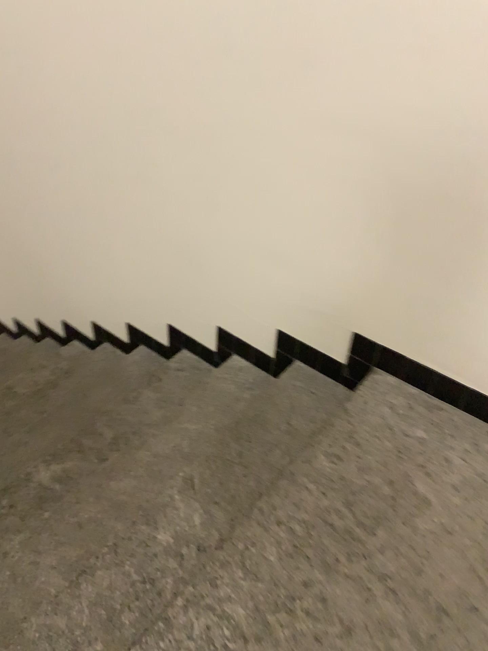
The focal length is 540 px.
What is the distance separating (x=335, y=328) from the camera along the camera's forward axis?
1870 mm

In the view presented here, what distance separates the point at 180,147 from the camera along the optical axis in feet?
6.22

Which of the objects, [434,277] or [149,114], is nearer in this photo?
[434,277]

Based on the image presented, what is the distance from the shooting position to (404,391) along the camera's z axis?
5.77ft

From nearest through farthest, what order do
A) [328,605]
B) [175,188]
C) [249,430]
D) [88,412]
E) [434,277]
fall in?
[328,605], [434,277], [249,430], [175,188], [88,412]

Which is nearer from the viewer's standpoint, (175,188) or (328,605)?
(328,605)

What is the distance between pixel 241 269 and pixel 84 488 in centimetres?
94

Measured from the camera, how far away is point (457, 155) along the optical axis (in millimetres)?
1325

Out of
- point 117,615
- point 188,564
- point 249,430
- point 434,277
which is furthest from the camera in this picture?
point 249,430

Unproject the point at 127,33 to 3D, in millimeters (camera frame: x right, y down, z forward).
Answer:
(-382, -942, 1788)

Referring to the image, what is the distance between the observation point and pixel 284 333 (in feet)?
6.69

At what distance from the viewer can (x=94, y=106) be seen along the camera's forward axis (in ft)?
6.78

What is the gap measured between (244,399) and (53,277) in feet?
4.87

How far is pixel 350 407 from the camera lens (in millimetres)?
1708

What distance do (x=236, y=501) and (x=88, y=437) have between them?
2.70 ft

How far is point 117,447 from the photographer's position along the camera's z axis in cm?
200

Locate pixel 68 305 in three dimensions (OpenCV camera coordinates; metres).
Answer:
(-0.97, -0.07, 3.03)

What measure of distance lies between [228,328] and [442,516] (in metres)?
1.11

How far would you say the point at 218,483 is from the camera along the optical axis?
1.64m

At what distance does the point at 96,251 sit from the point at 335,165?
1.41 metres

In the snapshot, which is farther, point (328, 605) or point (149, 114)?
point (149, 114)

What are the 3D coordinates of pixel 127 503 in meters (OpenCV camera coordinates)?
(-0.36, 0.57, 1.67)

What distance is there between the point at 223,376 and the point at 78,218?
3.35ft
